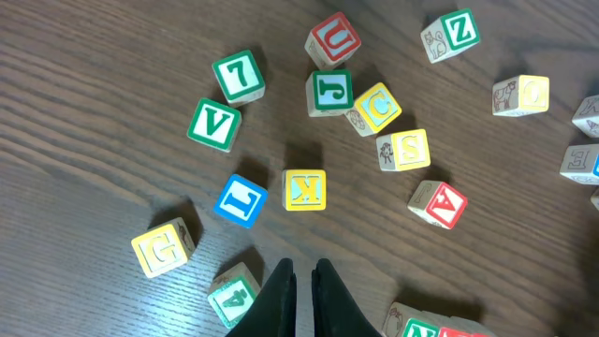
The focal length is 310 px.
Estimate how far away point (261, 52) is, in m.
0.25
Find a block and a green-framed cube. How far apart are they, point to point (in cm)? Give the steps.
Block: pixel (163, 247), depth ≈ 21.0 cm
Green-framed cube: pixel (212, 130), depth ≈ 21.5 cm
Offset across the image ≈ 8.8 cm
Depth offset = 21.5 - 21.0 = 0.5 cm
Total distance = √(offset across the image² + depth offset²) = √(8.8² + 0.5²) = 8.8 cm
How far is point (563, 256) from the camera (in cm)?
29.8
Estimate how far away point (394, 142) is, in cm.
23.8
